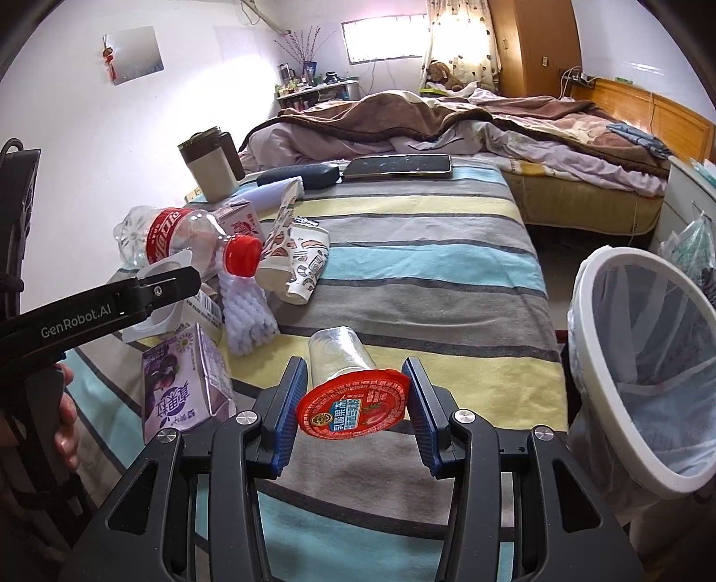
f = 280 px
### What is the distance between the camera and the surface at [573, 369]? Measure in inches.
5.2

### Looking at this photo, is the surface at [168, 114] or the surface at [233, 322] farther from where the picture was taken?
surface at [168, 114]

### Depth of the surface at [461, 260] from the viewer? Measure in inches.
7.8

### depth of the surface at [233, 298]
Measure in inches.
7.0

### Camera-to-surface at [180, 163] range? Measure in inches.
50.2

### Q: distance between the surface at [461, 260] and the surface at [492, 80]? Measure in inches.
109.3

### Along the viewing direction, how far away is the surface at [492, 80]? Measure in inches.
67.0

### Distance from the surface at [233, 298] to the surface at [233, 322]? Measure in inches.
0.8

